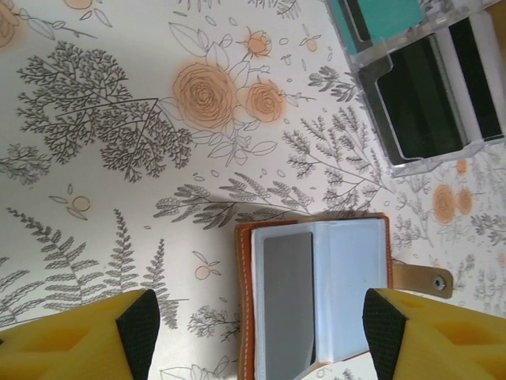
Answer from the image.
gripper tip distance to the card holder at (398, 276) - 199 millimetres
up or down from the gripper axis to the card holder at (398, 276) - down
